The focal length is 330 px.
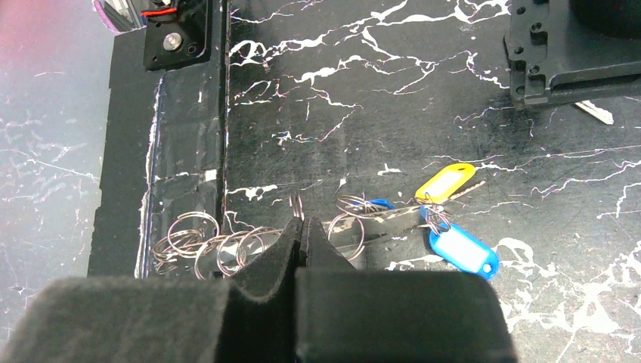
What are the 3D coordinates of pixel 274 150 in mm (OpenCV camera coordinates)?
(-38, -28, 267)

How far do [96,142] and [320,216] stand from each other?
0.236 m

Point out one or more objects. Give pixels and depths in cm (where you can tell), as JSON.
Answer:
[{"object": "yellow tag", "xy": [446, 181], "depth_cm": 22.0}, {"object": "blue tag", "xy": [462, 251], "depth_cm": 20.5}, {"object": "keyring", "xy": [296, 206]}]

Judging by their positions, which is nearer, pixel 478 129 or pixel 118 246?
pixel 478 129

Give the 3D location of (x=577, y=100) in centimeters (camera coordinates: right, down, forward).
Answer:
(12.1, -4.0, 15.3)

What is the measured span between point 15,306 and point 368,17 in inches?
15.73

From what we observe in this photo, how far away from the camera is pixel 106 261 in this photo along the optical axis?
277 mm

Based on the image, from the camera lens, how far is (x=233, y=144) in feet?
0.911

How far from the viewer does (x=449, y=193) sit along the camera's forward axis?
0.222 metres

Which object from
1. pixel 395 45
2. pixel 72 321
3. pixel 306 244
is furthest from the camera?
pixel 395 45

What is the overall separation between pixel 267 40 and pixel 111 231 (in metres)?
0.219

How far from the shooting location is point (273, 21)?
0.302 metres

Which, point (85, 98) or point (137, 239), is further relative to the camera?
point (85, 98)

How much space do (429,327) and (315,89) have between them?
260 mm

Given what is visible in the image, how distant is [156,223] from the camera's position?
0.277 m

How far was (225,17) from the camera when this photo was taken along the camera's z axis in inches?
12.46

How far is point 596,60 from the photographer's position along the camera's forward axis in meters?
0.131

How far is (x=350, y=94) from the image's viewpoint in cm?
26.4
